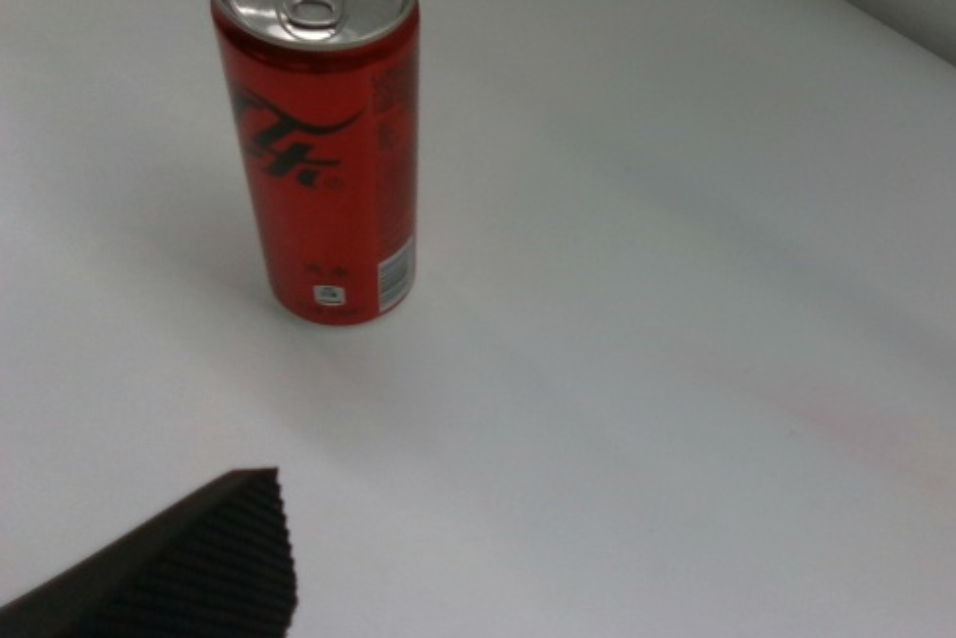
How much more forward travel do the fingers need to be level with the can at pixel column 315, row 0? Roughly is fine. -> 0.14 m
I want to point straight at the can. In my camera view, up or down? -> Up
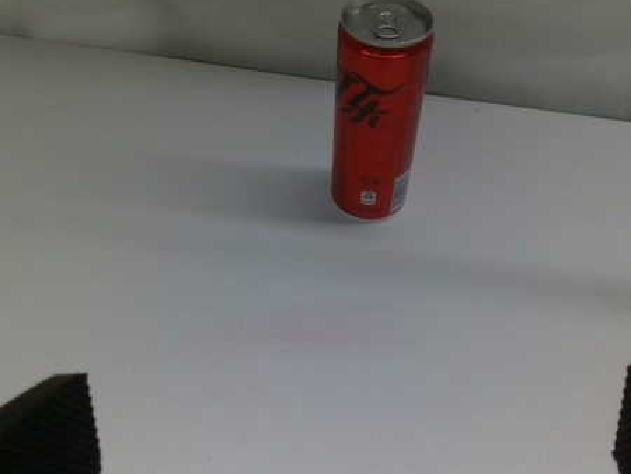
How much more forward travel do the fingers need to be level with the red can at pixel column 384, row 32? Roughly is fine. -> 0.28 m
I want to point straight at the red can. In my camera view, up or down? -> Up
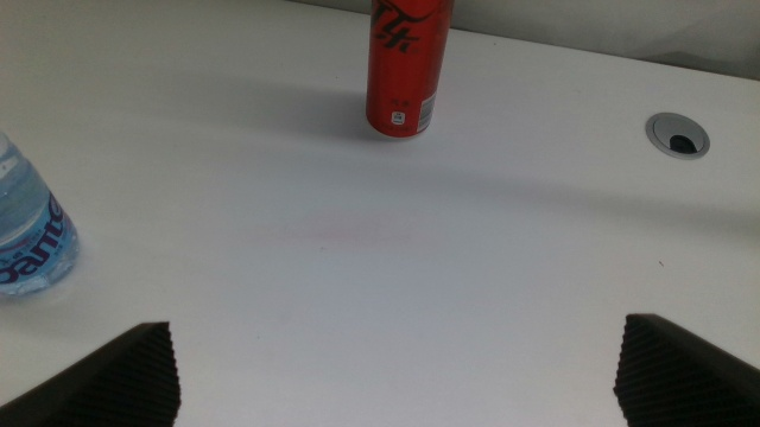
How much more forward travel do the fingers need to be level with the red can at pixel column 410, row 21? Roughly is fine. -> 0.27 m
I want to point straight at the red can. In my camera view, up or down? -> Up
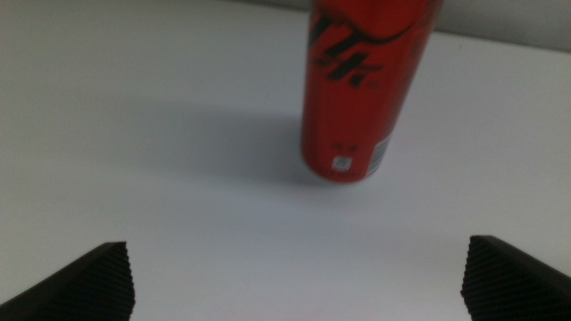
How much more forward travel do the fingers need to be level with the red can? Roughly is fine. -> 0.07 m
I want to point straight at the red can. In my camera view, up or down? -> Up
